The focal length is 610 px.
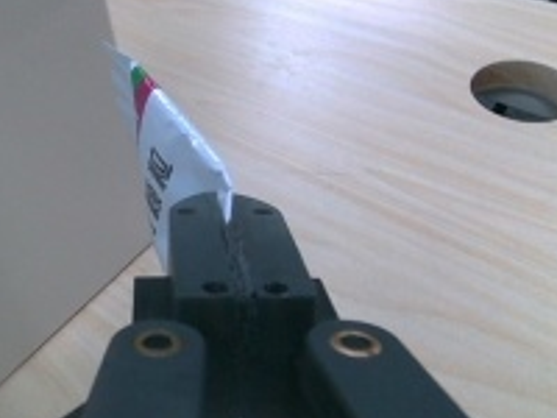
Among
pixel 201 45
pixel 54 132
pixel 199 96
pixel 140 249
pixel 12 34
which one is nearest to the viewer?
pixel 12 34

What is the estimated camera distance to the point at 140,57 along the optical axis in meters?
0.362

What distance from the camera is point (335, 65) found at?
0.350m

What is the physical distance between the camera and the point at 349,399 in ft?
0.210

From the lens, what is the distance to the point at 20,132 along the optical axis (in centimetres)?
17.5

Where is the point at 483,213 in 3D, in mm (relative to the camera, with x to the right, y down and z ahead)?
(85, 2, 279)

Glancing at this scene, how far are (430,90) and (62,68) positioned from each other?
21.2cm

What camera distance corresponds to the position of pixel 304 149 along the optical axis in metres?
0.306

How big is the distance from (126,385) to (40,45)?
0.136m

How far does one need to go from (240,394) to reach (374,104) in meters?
0.264

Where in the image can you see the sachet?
(171,163)

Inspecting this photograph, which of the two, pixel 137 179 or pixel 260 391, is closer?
pixel 260 391

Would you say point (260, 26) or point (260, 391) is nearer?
point (260, 391)

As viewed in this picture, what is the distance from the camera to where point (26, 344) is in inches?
8.80

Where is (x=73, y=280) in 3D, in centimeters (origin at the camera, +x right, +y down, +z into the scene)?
(-8.1, 2.8, 23.0)

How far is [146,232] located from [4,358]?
0.078 meters

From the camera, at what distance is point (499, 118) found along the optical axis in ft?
1.046

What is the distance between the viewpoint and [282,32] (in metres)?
0.373
